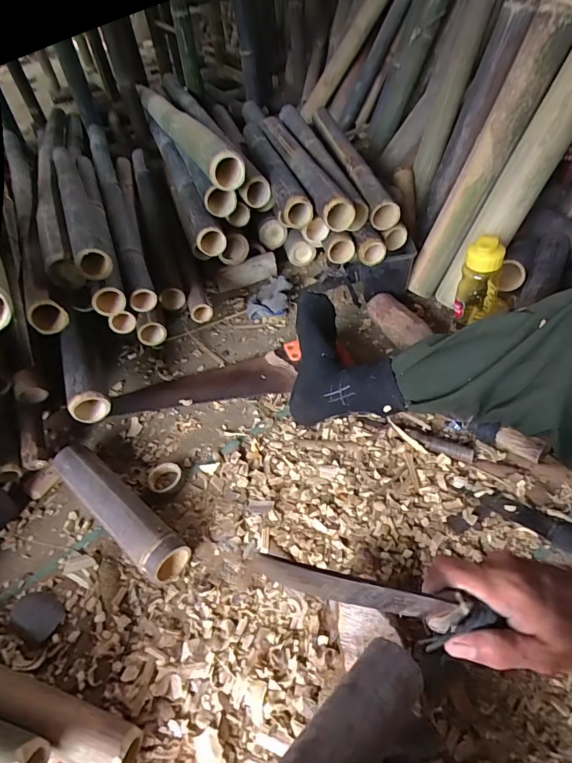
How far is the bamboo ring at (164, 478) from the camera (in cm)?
65.6
